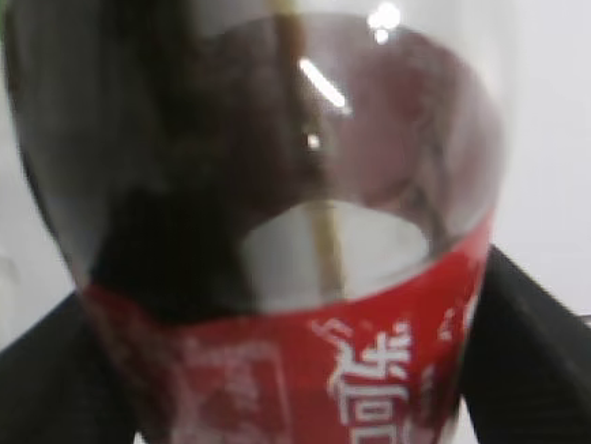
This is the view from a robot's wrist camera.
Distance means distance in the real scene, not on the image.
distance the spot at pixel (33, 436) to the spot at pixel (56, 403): 0.3 inches.
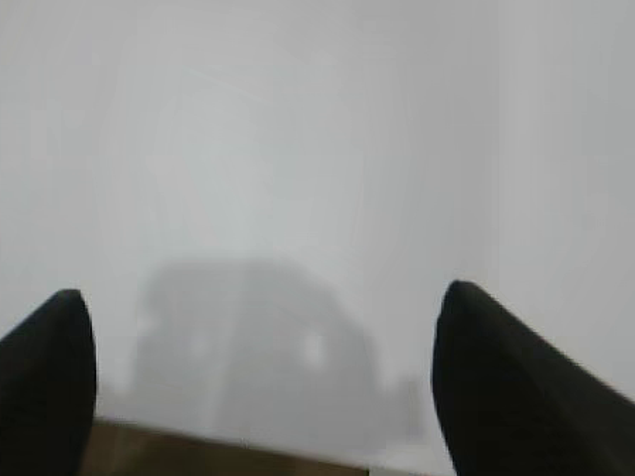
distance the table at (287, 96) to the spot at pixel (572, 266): 7.6 inches.
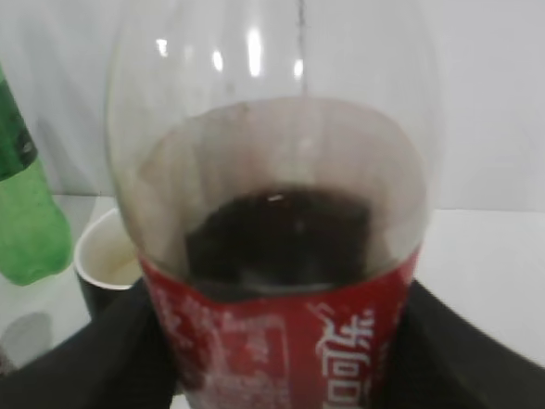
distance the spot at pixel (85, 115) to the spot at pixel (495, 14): 12.5 inches.
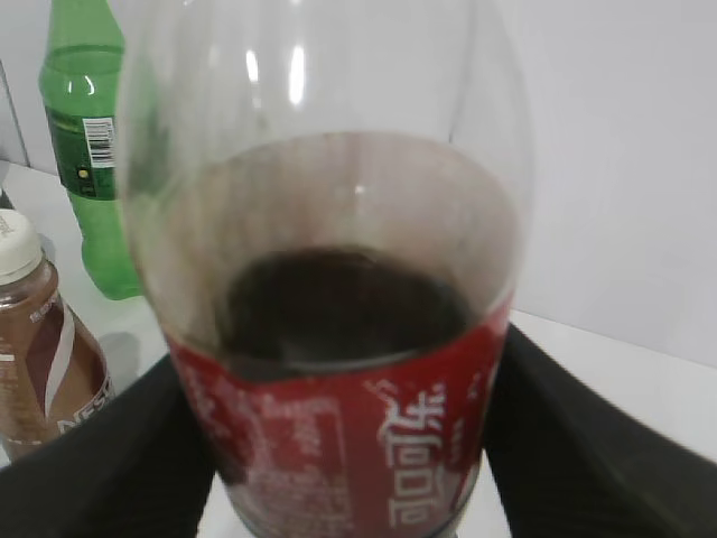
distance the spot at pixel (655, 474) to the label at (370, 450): 1.4 inches.
